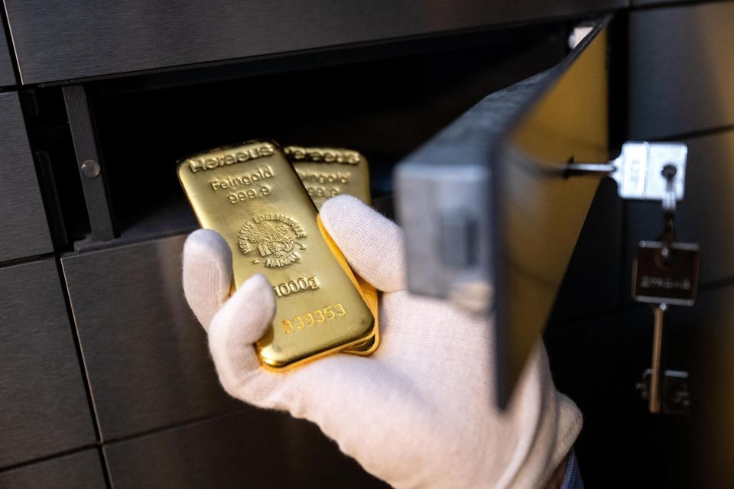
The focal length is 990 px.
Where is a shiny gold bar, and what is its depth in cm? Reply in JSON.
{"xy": [279, 250], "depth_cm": 49.3}
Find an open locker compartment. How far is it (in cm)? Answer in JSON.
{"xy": [293, 112], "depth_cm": 65.1}
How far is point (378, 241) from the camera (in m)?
0.468
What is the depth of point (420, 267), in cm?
30.2
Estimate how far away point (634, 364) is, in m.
0.652
